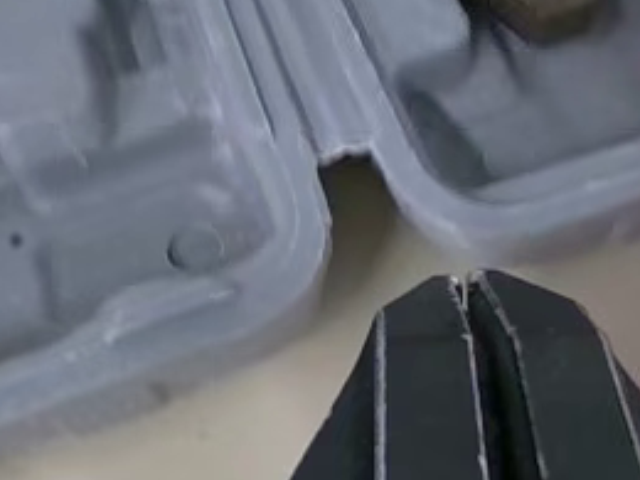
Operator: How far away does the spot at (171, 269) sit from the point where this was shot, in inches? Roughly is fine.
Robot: about 5in
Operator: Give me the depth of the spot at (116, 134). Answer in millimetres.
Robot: about 136mm
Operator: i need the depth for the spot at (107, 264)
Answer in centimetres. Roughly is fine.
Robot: about 13cm
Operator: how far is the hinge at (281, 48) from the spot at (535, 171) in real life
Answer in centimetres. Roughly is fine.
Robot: about 4cm
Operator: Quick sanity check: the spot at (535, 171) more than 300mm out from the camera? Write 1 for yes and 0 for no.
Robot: 0
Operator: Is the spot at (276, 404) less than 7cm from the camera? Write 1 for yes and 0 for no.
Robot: 0
